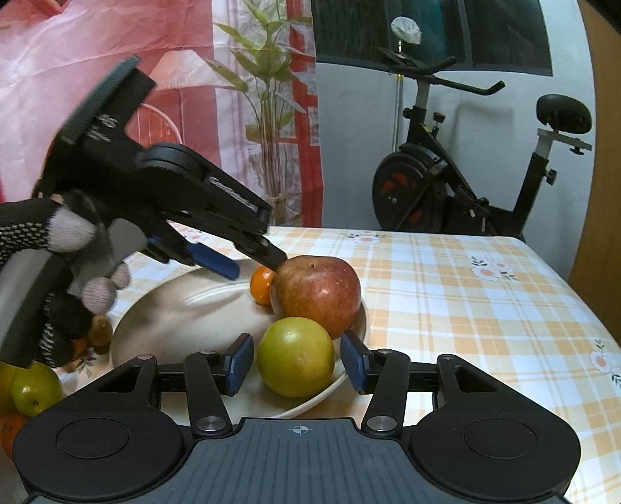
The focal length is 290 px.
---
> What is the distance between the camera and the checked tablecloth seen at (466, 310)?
23.0 cm
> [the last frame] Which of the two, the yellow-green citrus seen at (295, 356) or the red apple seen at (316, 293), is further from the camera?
the red apple
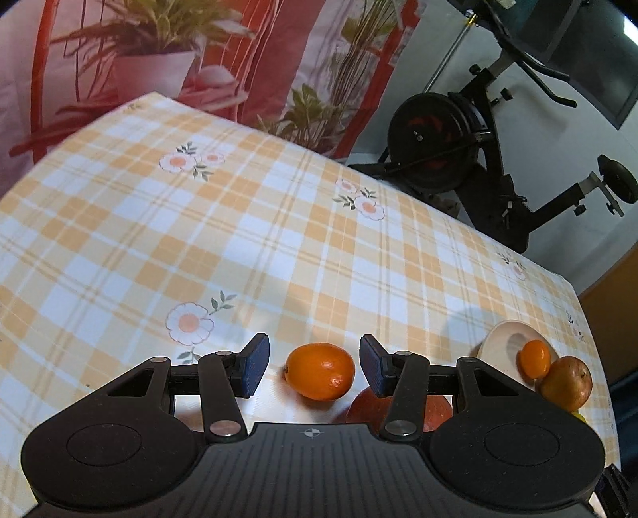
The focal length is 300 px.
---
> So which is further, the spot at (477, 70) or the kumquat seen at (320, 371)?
the spot at (477, 70)
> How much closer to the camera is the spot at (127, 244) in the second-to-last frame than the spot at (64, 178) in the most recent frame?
4.7 cm
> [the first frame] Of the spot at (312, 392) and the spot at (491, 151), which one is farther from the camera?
the spot at (491, 151)
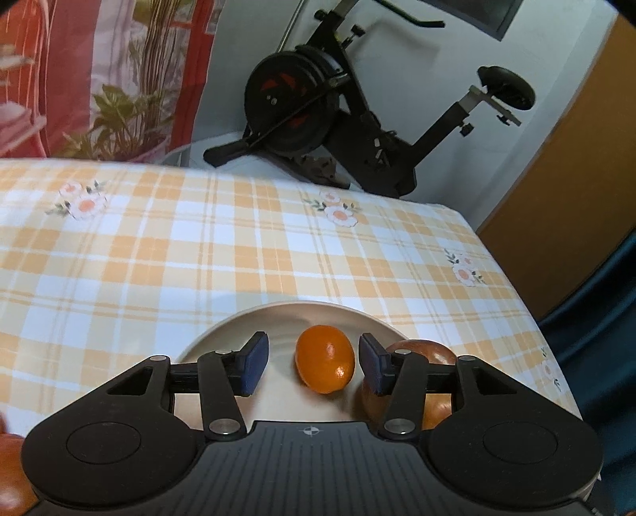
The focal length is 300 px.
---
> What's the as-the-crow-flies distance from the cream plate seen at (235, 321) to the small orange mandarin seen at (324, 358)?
5.6 cm
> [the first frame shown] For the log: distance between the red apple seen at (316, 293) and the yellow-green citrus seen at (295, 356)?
4.7 cm
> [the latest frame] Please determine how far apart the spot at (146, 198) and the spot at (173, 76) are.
58.3 cm
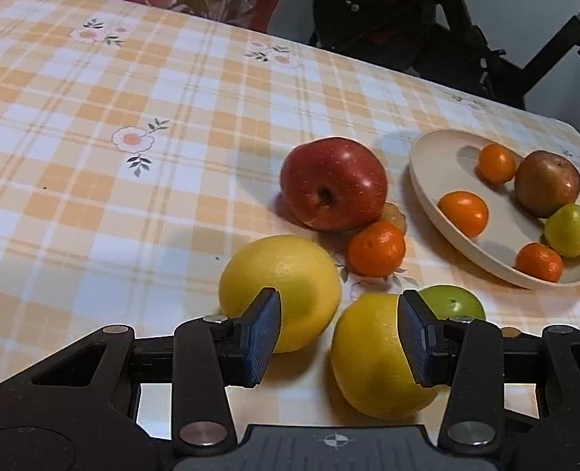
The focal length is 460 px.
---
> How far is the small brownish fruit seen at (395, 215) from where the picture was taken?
29.5 cm
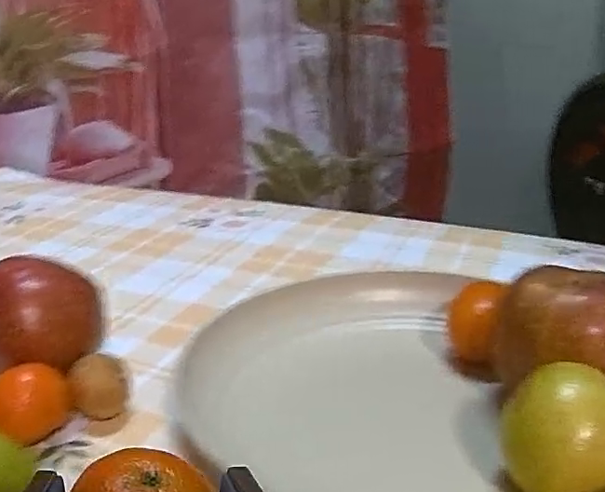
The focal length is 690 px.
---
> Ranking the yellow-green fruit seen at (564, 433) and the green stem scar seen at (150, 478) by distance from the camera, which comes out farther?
the yellow-green fruit
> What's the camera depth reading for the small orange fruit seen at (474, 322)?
30.0 cm
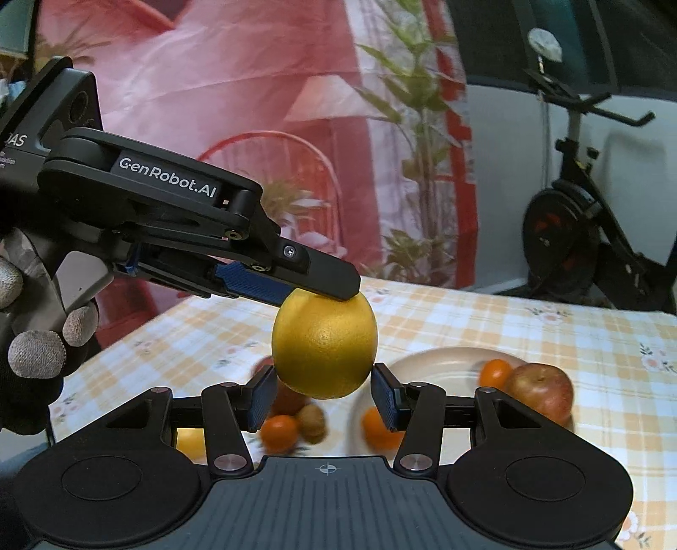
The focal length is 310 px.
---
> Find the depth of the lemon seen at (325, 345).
12.7 cm
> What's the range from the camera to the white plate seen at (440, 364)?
29.9 cm
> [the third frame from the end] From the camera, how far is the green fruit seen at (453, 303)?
22.7 cm
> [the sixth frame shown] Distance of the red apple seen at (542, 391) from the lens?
18.4 cm
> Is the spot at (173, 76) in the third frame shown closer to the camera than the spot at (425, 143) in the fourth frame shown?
nope
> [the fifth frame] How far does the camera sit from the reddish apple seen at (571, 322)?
24.0 cm
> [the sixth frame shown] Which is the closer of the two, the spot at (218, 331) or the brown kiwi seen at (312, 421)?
the brown kiwi seen at (312, 421)
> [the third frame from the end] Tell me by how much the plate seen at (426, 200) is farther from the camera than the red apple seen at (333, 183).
5.3 cm
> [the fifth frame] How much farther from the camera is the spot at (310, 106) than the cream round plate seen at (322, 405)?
70.1 cm
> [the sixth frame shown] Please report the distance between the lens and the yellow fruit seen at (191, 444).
22.5 cm
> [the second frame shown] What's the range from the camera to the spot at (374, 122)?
133.4 cm
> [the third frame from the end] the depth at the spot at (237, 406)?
20.3 cm
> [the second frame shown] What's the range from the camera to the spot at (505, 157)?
111.7 cm
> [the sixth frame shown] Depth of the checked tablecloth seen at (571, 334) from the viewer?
31.0 cm
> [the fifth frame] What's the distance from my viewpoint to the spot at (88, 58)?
78.7 cm
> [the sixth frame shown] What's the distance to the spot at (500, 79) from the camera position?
113.5 cm
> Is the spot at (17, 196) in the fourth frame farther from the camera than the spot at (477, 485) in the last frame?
yep
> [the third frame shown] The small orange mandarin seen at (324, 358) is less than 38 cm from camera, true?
yep
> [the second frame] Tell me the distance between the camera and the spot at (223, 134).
32.3 cm
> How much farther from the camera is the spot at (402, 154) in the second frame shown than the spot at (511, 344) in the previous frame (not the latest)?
103.2 cm
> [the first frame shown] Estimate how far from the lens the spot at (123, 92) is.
11.8 cm
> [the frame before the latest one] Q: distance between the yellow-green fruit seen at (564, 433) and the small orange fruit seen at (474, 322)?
10.1 cm
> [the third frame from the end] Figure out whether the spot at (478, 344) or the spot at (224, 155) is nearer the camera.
the spot at (478, 344)
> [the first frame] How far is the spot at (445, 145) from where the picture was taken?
122.4 cm
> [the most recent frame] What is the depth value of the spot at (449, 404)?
8.7 cm
